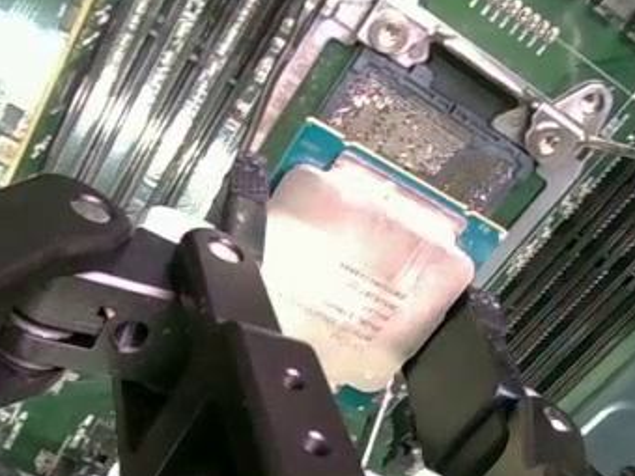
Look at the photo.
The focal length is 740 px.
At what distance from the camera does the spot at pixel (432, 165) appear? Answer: 186 mm
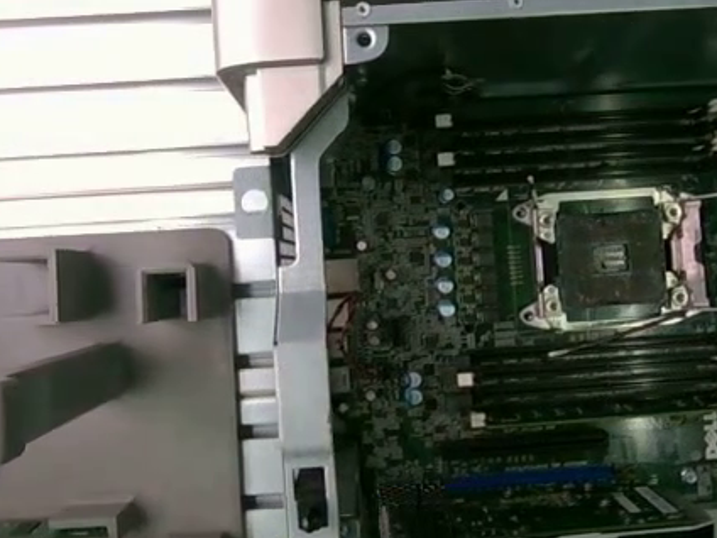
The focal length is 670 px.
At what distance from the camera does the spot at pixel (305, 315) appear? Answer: 219 mm
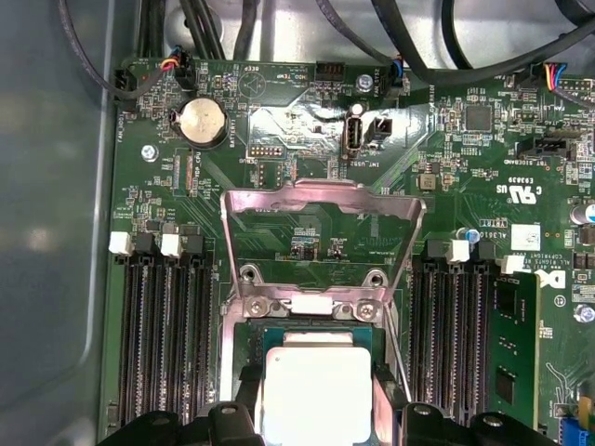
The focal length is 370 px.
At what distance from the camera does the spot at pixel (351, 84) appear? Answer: 165 mm
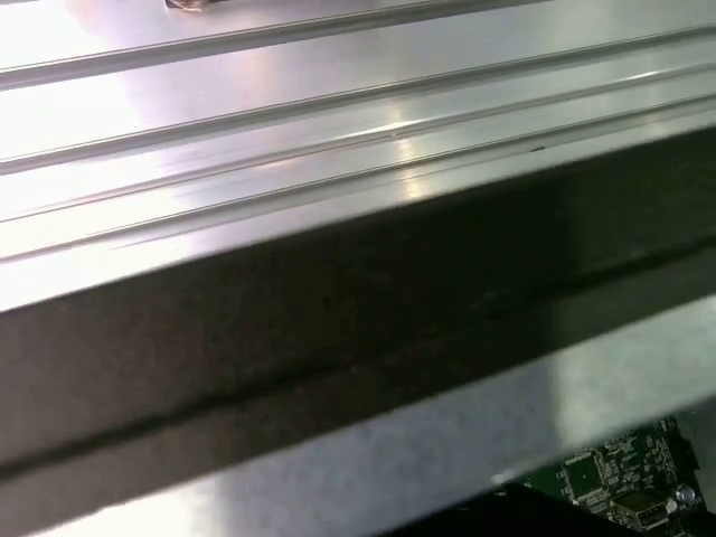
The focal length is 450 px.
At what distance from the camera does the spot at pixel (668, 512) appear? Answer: 174 mm
